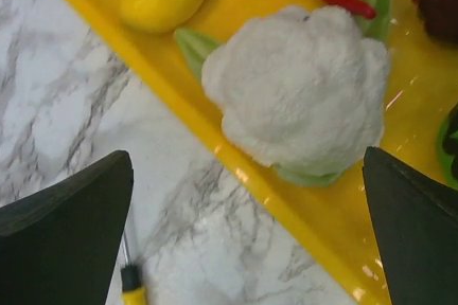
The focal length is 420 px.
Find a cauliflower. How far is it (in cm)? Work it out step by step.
Location: (297, 81)
Opposite edges: (236, 146), (367, 38)
Size in pixels = √((367 - 236)² + (146 - 38)²) = 170 px
Real size ≈ 10.0 cm
Distance from the camera = focal length × real size / size in pixels = 420 × 10.0 / 170 = 24.7 cm
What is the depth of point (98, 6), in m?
0.293
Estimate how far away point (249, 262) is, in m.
0.312
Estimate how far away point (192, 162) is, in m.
0.327
